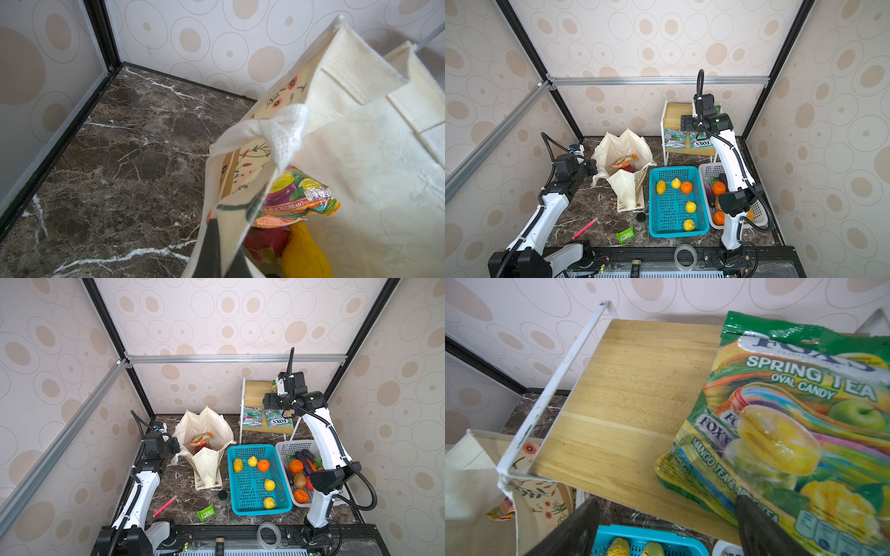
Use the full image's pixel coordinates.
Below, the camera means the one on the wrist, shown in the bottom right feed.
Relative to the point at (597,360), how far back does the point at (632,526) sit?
21.5 centimetres

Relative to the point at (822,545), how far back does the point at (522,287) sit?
23.9 centimetres

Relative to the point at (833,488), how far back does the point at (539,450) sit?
6.6 centimetres

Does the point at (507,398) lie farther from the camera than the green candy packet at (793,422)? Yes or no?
Yes

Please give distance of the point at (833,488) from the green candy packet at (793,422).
3.7 centimetres

